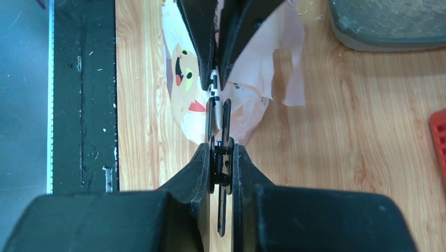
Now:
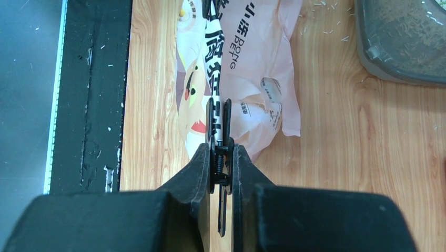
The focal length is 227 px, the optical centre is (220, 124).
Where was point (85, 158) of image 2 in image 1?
[84, 161]
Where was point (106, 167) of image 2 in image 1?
[105, 167]
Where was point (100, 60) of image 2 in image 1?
[89, 66]
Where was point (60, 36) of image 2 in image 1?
[50, 48]
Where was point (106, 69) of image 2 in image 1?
[96, 73]
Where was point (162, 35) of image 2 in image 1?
[146, 35]
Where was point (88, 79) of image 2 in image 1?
[79, 85]
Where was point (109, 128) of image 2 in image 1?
[104, 129]
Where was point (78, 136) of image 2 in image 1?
[75, 140]
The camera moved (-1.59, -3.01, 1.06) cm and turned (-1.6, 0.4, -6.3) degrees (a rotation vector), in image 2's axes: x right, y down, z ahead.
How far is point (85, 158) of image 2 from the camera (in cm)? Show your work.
Same point in image 1: (84, 161)
Lens distortion: small
Corrected for the turn = (84, 161) rotated by (1.6, -0.4, 6.3) degrees = (79, 139)
Disparity in y = 139 - 158 = -19 px
Pixels from centre = 139 - 124 = 15 px
Depth = (focal length * move down - pixels from centre * move ahead) / disparity = (227 * (-3.01) - 15 * 1.06) / (-19) = (-683.27 - 15.9) / (-19) = -699.17 / (-19) = 36.8 cm
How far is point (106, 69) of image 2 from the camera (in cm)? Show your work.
Same point in image 1: (96, 73)
Lens distortion: small
Corrected for the turn = (96, 73) rotated by (1.6, -0.4, 6.3) degrees = (100, 53)
Disparity in y = 53 - 69 = -16 px
Pixels from centre = 53 - 124 = -71 px
Depth = (focal length * move down - pixels from centre * move ahead) / disparity = (227 * (-3.01) - (-71) * 1.06) / (-16) = (-683.27 - (-75.26)) / (-16) = -608.01 / (-16) = 38.0 cm
